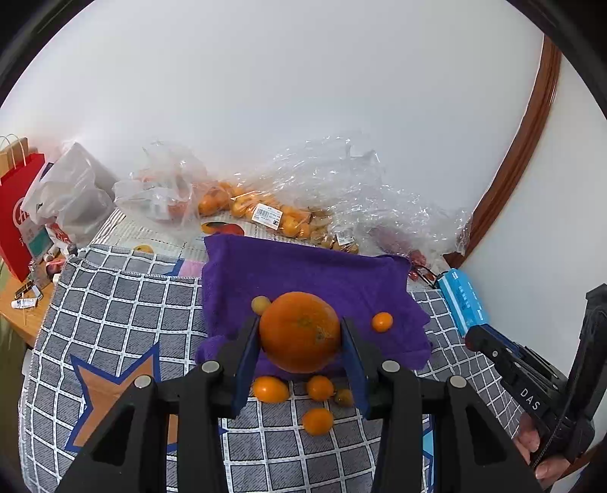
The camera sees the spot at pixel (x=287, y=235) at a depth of 17.7 inches.
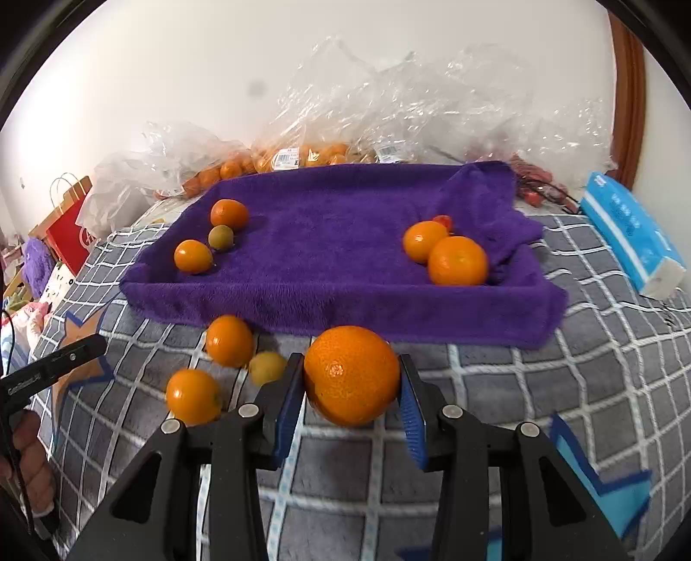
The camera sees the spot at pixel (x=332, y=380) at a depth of 3.7 inches.
